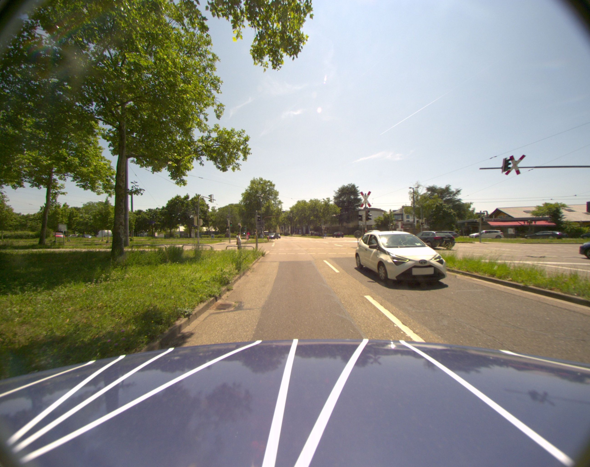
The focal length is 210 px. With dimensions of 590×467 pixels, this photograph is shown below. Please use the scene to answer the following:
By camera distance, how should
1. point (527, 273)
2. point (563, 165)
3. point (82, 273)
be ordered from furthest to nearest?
point (563, 165)
point (82, 273)
point (527, 273)

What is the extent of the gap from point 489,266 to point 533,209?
195 feet

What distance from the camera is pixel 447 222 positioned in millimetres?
46169

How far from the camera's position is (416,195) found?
2025 inches

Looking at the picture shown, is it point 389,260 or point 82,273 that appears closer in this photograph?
point 389,260

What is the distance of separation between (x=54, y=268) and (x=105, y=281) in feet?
15.7

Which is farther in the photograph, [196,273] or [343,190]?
[343,190]

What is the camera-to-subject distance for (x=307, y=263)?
10279 millimetres

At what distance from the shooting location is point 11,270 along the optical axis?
7.59 m

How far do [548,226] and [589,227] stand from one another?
31.6 feet

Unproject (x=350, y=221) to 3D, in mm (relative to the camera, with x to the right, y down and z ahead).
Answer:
(18570, -4916, 70315)

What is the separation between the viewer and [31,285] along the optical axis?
5916 millimetres

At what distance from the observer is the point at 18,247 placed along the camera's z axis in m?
17.9

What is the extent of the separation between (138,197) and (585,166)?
25984 mm

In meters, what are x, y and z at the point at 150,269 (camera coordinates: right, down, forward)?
(-5.41, 1.25, 7.66)

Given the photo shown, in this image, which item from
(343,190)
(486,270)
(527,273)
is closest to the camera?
(527,273)

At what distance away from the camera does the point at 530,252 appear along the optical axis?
43.9 feet

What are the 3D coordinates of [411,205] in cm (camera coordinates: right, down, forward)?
(2840, -735, 5091)

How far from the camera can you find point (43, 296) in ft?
16.0

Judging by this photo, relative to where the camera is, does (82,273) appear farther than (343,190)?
No

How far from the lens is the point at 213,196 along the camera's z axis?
76.1 feet

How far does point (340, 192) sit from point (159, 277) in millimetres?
69248

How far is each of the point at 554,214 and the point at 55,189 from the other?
77.8 m
